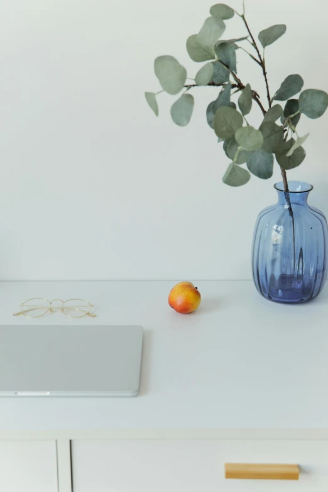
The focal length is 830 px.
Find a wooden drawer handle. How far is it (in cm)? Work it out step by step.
Position in the image: (262, 471)
Endpoints: (225, 470), (299, 472)
Apparent span = √((299 - 225)² + (472 - 470)²) = 74 px
Real span ≈ 10.6 cm
Distance from the camera = focal length × real span / apparent span = 830 × 10.6 / 74 = 118.9 cm
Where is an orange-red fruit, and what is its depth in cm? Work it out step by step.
Position in the image: (184, 298)
Endpoints: (168, 297), (201, 298)
Apparent span = √((201 - 168)² + (298 - 297)²) = 33 px
Real span ≈ 5.8 cm
Distance from the camera = focal length × real span / apparent span = 830 × 5.8 / 33 = 145.9 cm
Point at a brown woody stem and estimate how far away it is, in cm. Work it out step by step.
Position in the image: (267, 88)
Endpoints: (243, 15), (288, 190)
Apparent span = √((288 - 243)² + (190 - 15)²) = 181 px
Real span ≈ 29.8 cm
Distance from the camera = focal length × real span / apparent span = 830 × 29.8 / 181 = 136.7 cm
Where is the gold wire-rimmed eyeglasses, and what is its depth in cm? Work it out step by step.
Position in the image: (49, 305)
Endpoints: (14, 313), (93, 306)
Apparent span = √((93 - 14)² + (313 - 306)²) = 79 px
Real span ≈ 14.5 cm
Distance from the camera = focal length × real span / apparent span = 830 × 14.5 / 79 = 152.3 cm
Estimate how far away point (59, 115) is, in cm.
154.1
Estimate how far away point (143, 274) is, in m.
1.636
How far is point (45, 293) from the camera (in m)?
1.580
